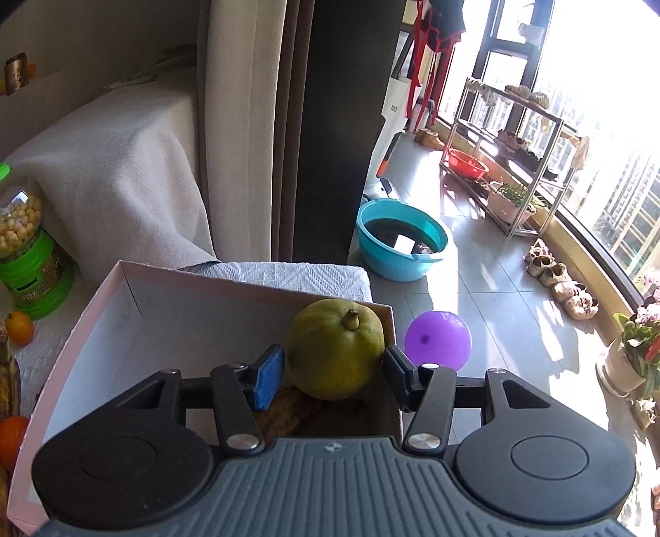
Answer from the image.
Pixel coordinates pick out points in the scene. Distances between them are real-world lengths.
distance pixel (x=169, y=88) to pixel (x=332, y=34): 42.4 centimetres.
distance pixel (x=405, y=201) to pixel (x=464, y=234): 37.8 centimetres.
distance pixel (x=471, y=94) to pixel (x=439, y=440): 276.4 centimetres.
